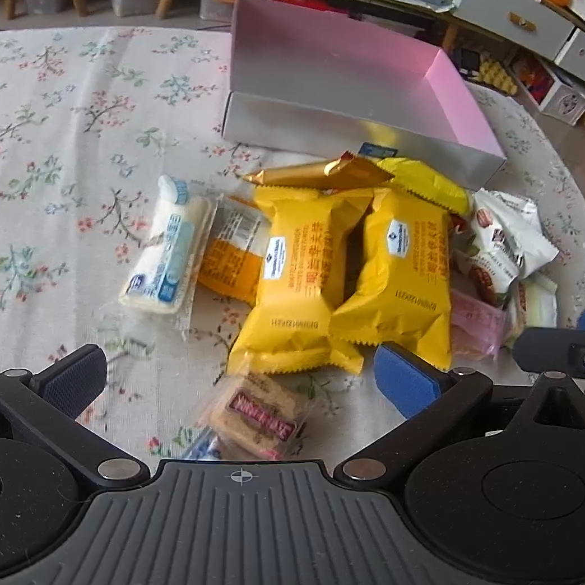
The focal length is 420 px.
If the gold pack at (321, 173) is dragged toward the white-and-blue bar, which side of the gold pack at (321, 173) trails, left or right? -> Right
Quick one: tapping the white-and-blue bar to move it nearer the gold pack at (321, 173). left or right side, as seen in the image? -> Left
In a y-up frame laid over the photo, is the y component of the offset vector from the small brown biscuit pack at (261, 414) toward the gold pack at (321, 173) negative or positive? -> Positive
